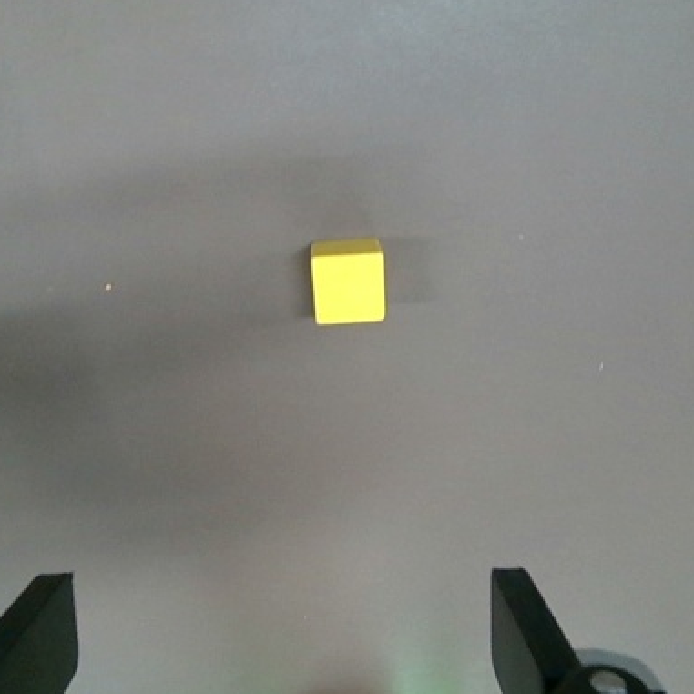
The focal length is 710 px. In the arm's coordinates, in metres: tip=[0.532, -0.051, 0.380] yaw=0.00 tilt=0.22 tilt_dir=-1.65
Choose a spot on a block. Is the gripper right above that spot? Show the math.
Block: at (345, 279)
Going straight down, the gripper lands at: (318, 247)
Offset right in the image ≈ 0.018 m
Offset up in the image ≈ -0.019 m
Image right, in the arm's axes = (cos(yaw), sin(yaw)) = (cos(0.00), sin(0.00)) = (1.000, 0.000)
Image up, in the arm's axes = (-sin(yaw), cos(yaw)) = (0.000, 1.000)
Move = offset right × image right + offset up × image up = 0.018 × (1.000, 0.000) + (-0.019) × (0.000, 1.000) = (0.018, -0.019) m
Goal = tip + move = (0.532, -0.051) + (0.018, -0.019) = (0.550, -0.070) m
Distance to move = √(0.018² + (-0.019)²) = 0.026 m
Lined up (within 0.02 m)? 0.026 ≥ 0.02, so no
